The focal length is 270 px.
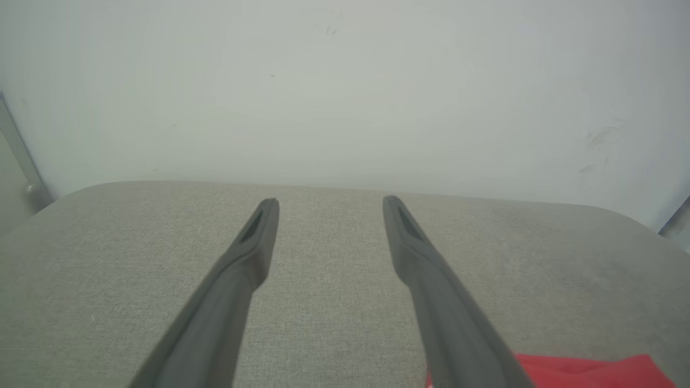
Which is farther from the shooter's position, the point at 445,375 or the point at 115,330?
the point at 115,330

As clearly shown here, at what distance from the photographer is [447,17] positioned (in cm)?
51.0

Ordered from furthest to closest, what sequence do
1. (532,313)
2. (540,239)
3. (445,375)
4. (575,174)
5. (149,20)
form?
(575,174), (149,20), (540,239), (532,313), (445,375)

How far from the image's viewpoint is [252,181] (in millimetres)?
646

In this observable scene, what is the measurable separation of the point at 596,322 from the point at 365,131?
0.49 m

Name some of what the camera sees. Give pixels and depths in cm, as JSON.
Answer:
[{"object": "red shirt", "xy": [587, 372], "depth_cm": 22.9}]

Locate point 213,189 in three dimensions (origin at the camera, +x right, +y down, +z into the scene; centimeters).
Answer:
(-21.9, 0.7, 44.3)

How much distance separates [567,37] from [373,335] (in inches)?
28.04

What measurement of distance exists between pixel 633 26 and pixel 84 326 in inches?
41.02

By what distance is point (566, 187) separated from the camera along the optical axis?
2.440 feet

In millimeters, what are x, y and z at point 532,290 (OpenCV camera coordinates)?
(224, 124, 307)

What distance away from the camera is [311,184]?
0.66 m

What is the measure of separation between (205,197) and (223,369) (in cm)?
40.5

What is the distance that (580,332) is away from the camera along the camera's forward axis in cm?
26.4

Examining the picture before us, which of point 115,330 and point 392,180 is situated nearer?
point 115,330

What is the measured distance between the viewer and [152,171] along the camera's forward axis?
0.62m

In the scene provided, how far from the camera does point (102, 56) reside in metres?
0.49

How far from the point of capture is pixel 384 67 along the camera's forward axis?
546 millimetres
